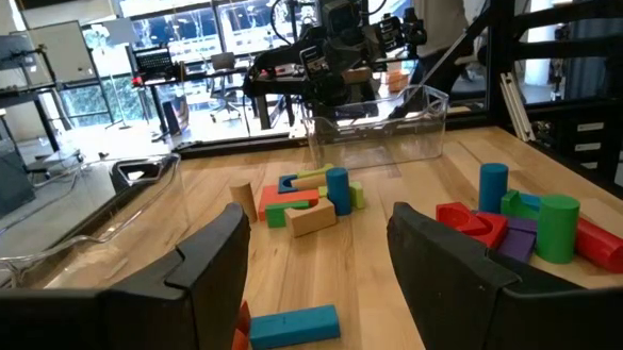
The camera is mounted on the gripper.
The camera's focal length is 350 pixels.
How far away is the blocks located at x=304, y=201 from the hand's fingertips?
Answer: 0.331 metres
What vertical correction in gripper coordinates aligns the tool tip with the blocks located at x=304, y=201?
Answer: 0.142 metres down
